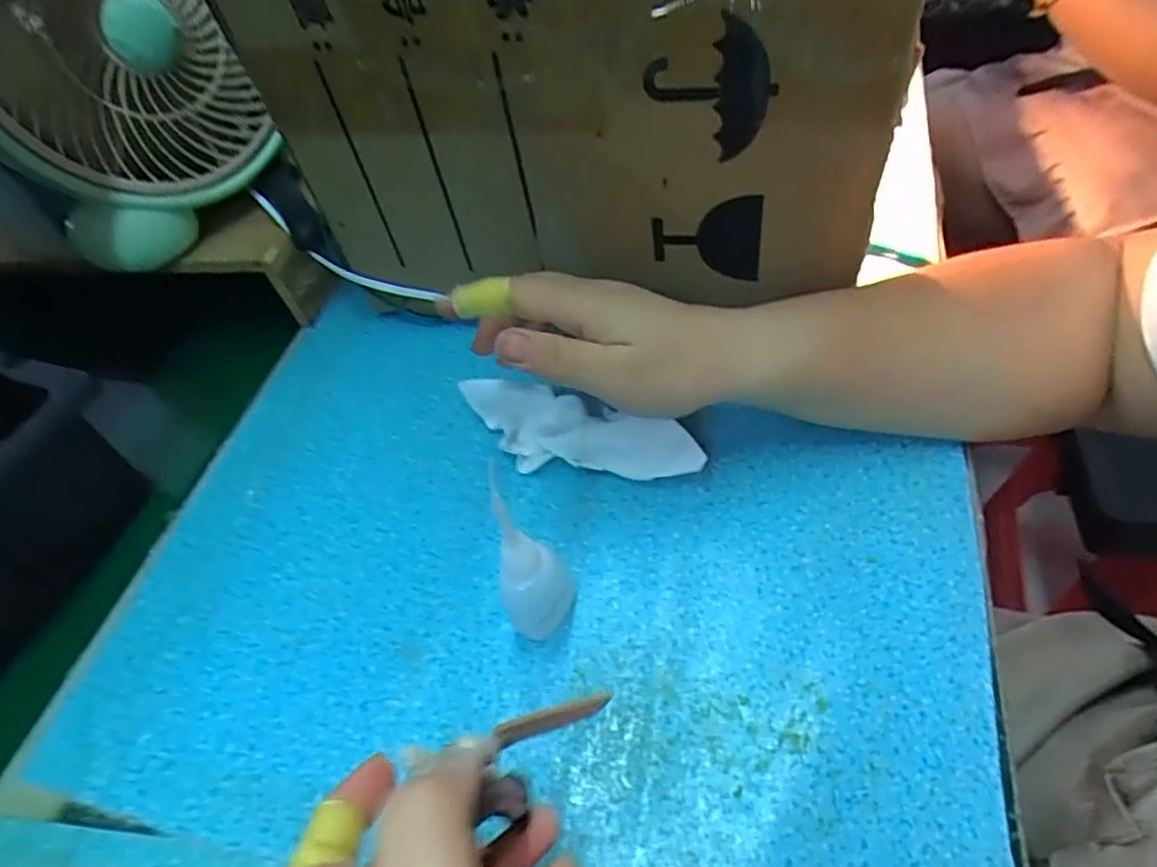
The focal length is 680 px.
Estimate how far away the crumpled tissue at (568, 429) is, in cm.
37.1
